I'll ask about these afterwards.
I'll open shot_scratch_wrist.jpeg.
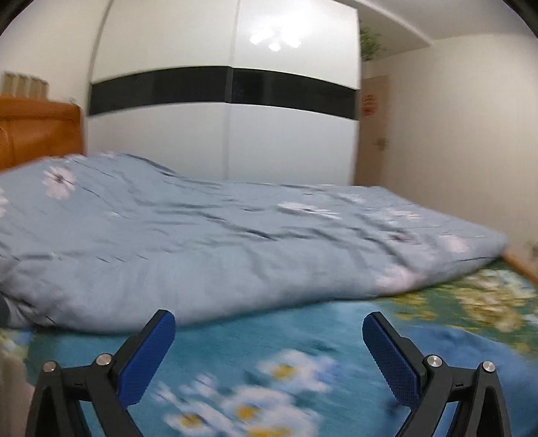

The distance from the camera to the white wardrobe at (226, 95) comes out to 54.6 inches.
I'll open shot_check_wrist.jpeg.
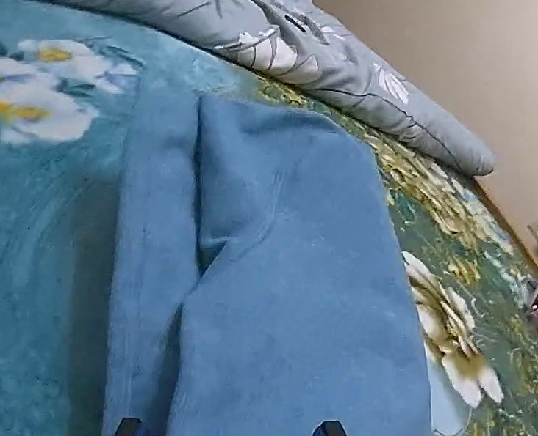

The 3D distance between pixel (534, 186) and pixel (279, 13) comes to 70.9 inches.
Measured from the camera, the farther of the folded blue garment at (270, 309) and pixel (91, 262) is pixel (91, 262).
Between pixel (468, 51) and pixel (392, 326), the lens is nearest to pixel (392, 326).
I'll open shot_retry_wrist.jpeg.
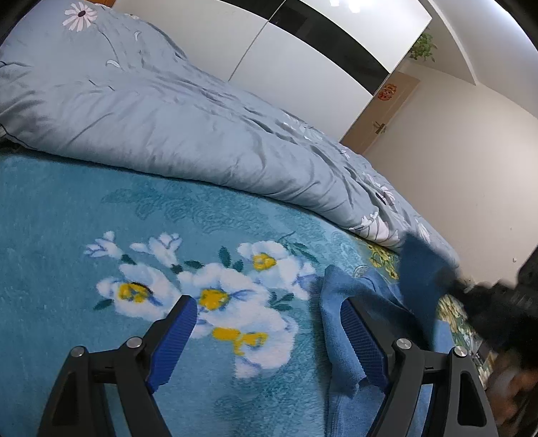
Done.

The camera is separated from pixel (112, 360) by 2.0 inches.
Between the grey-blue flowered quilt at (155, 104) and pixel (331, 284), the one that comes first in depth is pixel (331, 284).
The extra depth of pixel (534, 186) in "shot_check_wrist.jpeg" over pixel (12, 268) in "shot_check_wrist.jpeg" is 70.1 inches.
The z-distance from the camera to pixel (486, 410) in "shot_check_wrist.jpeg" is 12.4 inches.
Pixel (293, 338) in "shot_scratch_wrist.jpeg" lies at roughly 11.7 inches from the camera.
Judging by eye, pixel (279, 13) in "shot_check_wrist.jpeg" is 26.2 inches from the camera.
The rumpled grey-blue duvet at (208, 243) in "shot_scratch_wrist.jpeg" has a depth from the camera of 18.8 inches.
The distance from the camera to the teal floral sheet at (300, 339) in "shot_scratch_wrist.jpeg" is 11.6 inches.
